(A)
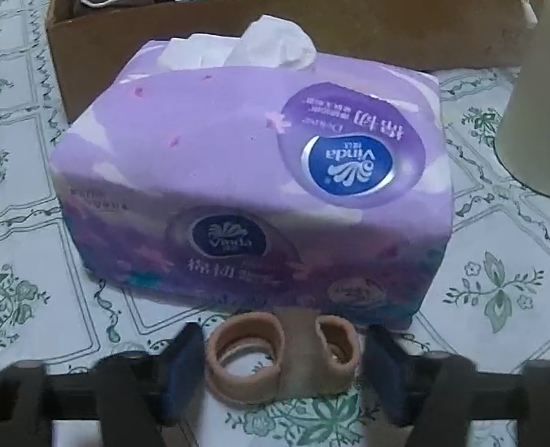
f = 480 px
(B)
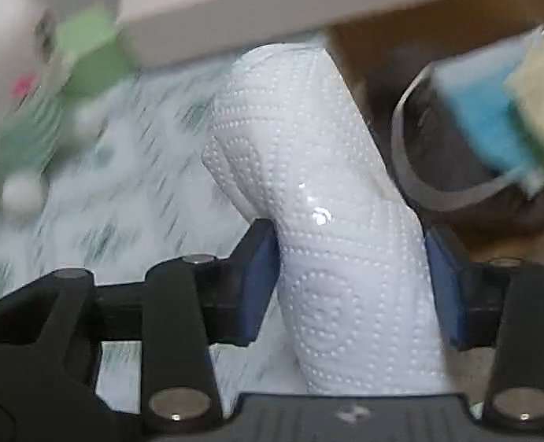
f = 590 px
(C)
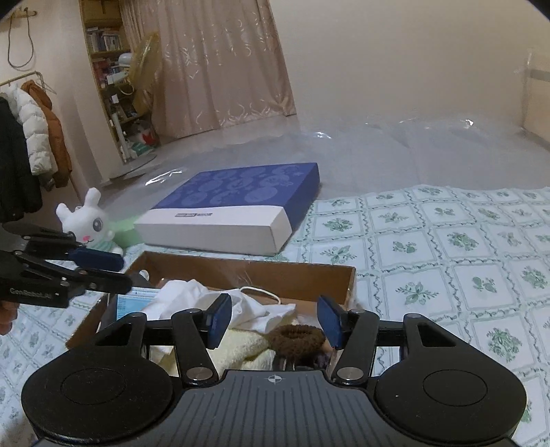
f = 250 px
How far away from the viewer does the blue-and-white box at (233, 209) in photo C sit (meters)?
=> The depth at the blue-and-white box at (233, 209) in photo C is 0.442 meters.
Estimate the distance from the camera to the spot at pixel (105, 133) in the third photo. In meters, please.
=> The photo places the spot at pixel (105, 133) in the third photo at a depth of 1.528 meters.
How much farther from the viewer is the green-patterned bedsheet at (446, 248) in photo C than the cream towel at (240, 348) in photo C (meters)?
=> The front-to-back separation from the cream towel at (240, 348) in photo C back to the green-patterned bedsheet at (446, 248) in photo C is 0.102 meters.
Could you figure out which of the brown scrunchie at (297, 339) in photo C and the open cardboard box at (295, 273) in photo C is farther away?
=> Depth comparison of the brown scrunchie at (297, 339) in photo C and the open cardboard box at (295, 273) in photo C: the farther is the open cardboard box.
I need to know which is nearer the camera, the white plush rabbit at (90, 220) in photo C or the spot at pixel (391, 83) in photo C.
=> Looking at the white plush rabbit at (90, 220) in photo C and the spot at pixel (391, 83) in photo C, the camera sits closer to the white plush rabbit at (90, 220) in photo C.
